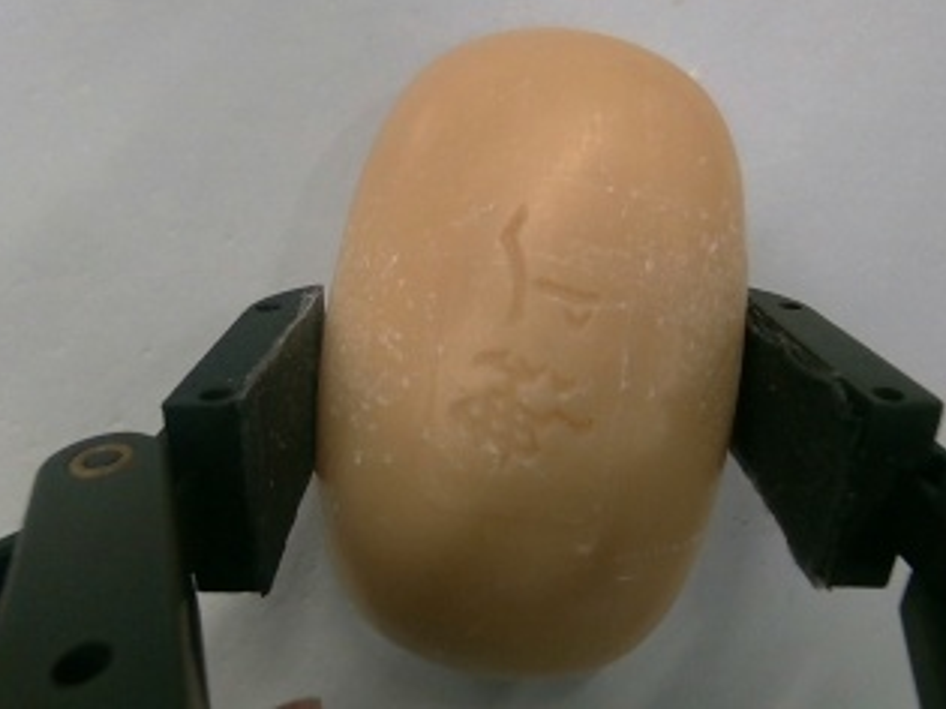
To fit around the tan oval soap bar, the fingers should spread 2.2 in.
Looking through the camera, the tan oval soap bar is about 3.1 in away.
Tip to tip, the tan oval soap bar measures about 3.4 in.
